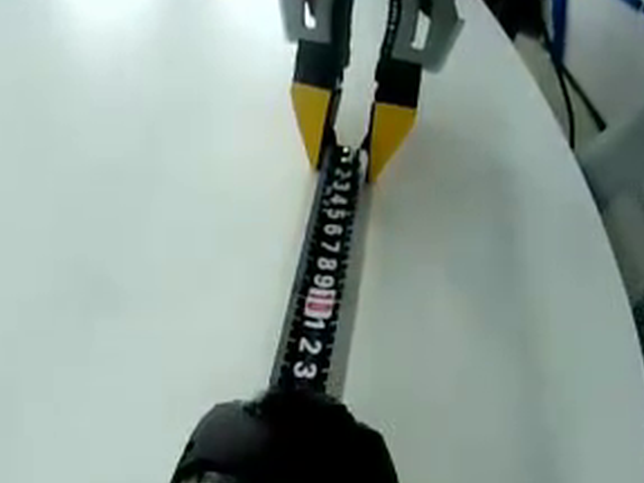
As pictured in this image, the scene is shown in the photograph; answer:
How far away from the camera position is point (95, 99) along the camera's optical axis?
29.0 cm

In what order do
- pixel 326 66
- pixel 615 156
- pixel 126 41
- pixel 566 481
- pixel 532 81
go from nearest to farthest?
pixel 566 481, pixel 326 66, pixel 615 156, pixel 126 41, pixel 532 81

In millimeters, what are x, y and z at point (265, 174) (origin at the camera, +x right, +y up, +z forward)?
(-30, 36, 254)

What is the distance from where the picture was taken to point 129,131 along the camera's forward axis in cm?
26.7

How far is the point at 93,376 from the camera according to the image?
160 millimetres

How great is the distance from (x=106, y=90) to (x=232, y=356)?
227 millimetres

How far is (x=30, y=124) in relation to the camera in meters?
0.266

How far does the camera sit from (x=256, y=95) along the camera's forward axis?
0.311m

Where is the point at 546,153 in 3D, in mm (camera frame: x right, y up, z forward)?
(166, 67, 321)

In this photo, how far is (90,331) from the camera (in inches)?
6.80

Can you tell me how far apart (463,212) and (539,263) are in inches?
2.01

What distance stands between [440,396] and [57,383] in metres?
0.149

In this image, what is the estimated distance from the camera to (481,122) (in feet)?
1.095

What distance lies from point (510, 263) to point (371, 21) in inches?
12.65

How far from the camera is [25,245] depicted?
19.7cm

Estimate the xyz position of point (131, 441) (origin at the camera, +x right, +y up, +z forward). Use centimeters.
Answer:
(-6.6, -6.9, 14.6)

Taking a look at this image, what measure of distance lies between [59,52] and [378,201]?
0.988 feet

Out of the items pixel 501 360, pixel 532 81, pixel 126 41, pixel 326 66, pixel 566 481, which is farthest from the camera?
pixel 532 81

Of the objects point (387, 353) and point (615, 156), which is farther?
point (615, 156)

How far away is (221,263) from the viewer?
20.7 centimetres

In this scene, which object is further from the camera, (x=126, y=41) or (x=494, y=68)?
(x=494, y=68)

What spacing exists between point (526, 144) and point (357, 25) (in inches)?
8.22
